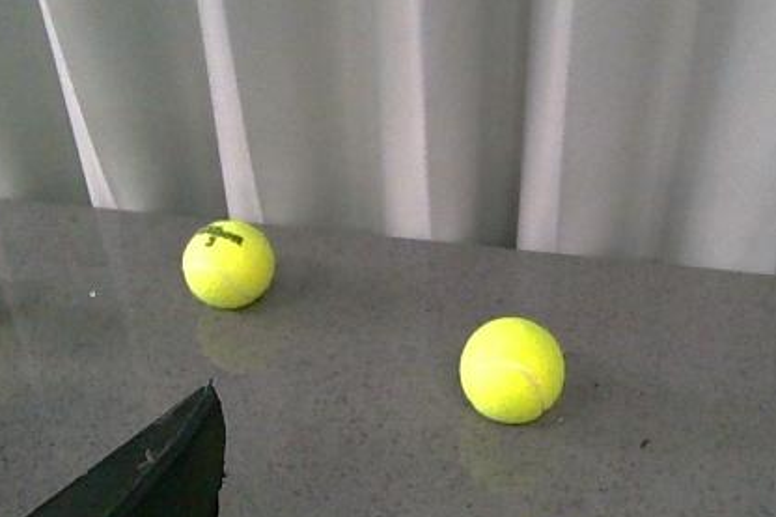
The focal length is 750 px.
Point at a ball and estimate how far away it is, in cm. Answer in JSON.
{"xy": [512, 363], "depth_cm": 45.4}
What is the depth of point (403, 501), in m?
0.429
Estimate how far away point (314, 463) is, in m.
0.451
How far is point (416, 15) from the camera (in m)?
0.574
